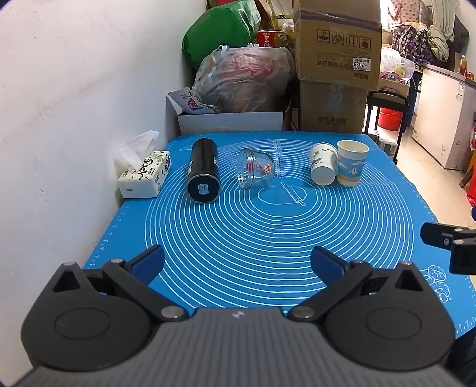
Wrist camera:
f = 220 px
Q: Which side of the black cylindrical cup near (204, 176) is the midpoint between the white paper cup near (323, 155) and the black cylindrical cup near (204, 176), right or left? Return JSON.
A: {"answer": "right"}
Q: After turning this image a quarter turn counterclockwise, is the black cylindrical cup near (204, 176) below or above the white paper cup near (323, 155)? Return JSON.
A: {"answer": "below"}
